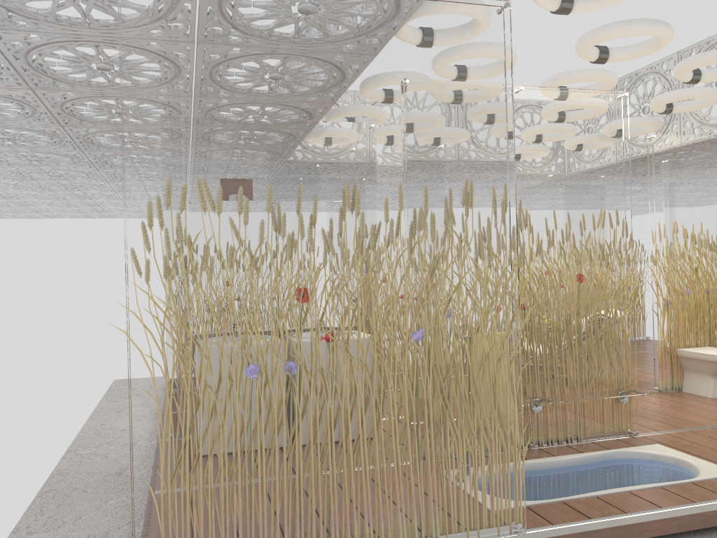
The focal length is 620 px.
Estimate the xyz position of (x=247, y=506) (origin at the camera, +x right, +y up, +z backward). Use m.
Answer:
(-0.48, -1.01, -2.66)

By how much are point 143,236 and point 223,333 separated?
52cm

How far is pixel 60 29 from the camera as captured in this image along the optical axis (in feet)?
12.1

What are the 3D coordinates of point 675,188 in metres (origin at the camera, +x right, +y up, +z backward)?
(3.22, 0.82, -6.31)

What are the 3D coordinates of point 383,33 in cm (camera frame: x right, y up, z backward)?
(11, 108, -285)

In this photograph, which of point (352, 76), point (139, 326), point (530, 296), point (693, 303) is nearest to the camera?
point (139, 326)

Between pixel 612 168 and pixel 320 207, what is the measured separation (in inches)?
112

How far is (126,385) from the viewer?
28.0 ft

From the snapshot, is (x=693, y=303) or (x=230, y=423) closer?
(x=230, y=423)

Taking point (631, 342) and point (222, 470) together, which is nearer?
point (222, 470)

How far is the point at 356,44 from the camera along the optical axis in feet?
9.23

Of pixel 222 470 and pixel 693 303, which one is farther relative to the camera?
pixel 693 303

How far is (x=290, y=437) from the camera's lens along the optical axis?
2.71 metres

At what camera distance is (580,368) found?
455 centimetres

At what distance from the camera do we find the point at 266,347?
269cm

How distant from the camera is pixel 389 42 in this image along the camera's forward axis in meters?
2.86

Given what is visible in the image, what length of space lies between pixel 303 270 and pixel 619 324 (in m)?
2.94

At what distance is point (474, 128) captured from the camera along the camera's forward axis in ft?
9.73

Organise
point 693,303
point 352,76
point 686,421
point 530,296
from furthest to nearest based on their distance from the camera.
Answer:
point 693,303, point 686,421, point 530,296, point 352,76

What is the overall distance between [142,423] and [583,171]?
11.6ft

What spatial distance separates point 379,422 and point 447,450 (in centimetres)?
37

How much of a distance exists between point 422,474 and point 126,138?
6.46ft

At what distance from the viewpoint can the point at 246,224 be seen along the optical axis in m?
2.67
